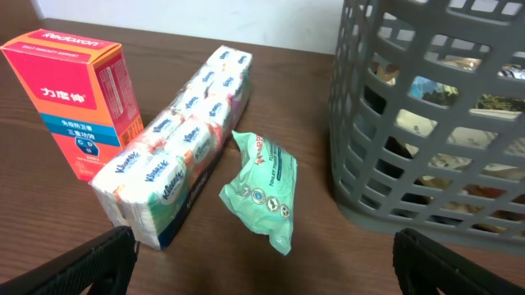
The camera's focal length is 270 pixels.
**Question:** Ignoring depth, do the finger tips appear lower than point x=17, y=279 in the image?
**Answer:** no

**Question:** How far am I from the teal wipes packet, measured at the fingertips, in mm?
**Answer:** 133 millimetres

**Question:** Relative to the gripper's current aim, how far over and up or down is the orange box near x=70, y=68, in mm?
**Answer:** left by 137 millimetres; up by 41 millimetres

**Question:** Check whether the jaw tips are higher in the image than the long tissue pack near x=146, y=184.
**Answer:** no

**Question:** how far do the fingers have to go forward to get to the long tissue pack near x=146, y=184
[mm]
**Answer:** 96 millimetres

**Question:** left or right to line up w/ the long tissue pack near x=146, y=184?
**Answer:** left

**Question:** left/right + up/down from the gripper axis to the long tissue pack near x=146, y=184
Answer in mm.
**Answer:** left by 88 millimetres; down by 40 millimetres

